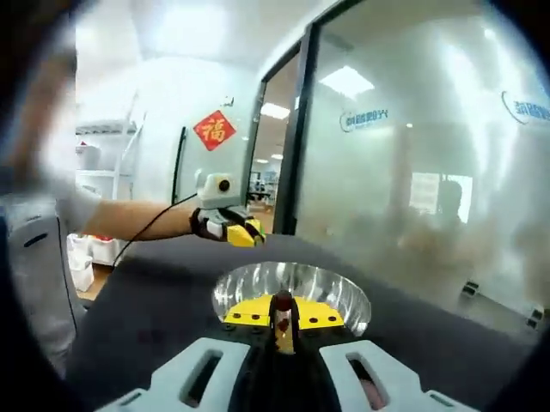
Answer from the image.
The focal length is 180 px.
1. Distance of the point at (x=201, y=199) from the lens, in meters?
Looks like 0.317 meters.
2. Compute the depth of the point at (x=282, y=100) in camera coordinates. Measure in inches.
68.9 inches.
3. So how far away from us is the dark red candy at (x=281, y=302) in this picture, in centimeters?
Roughly 10.3 centimeters.
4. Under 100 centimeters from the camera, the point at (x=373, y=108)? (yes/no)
Yes
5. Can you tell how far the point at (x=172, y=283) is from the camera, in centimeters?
Estimated at 31.1 centimeters.
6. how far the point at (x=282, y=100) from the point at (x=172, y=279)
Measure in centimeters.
I'd say 199.4 centimeters.
